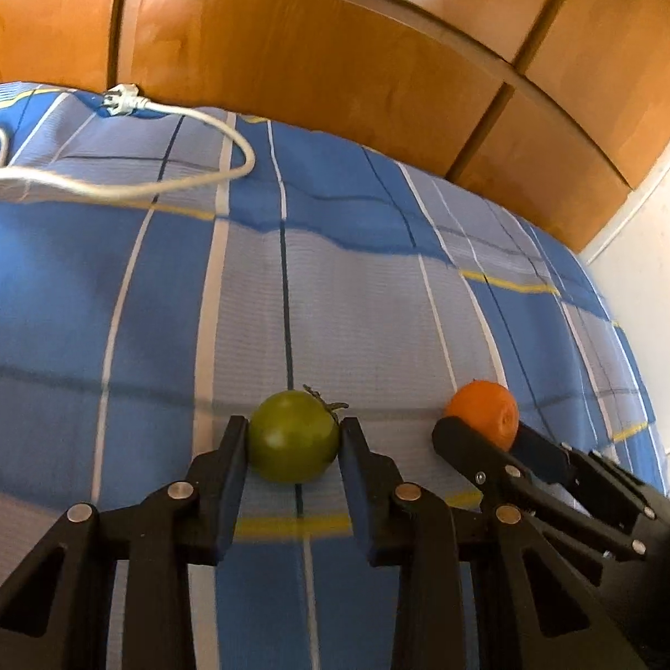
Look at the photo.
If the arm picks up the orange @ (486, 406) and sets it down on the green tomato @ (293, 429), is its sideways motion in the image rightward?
no
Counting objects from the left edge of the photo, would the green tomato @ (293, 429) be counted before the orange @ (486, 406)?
yes
